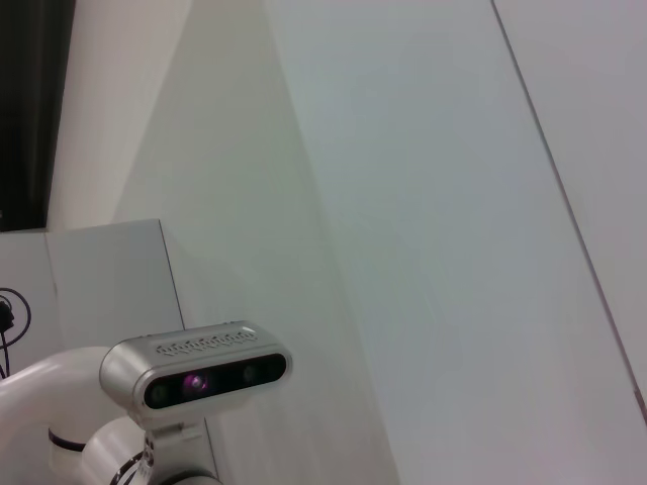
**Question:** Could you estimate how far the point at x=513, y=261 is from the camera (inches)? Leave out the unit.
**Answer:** 23.5

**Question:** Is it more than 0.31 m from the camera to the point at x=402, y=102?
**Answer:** yes

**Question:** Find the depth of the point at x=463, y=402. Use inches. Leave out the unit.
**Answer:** 27.4

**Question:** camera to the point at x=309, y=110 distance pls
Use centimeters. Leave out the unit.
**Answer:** 91.5

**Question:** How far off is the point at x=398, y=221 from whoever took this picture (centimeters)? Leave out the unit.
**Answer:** 74.9

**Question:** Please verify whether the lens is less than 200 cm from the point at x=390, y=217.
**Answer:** yes

